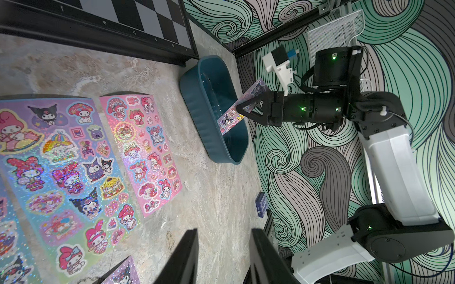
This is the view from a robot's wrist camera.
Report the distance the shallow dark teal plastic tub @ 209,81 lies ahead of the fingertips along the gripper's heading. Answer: Approximately 42.0 cm
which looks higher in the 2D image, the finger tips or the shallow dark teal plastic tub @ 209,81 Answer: The shallow dark teal plastic tub @ 209,81
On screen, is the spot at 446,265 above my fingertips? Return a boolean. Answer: False
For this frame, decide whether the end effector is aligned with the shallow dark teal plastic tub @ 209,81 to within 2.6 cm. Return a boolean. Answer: False
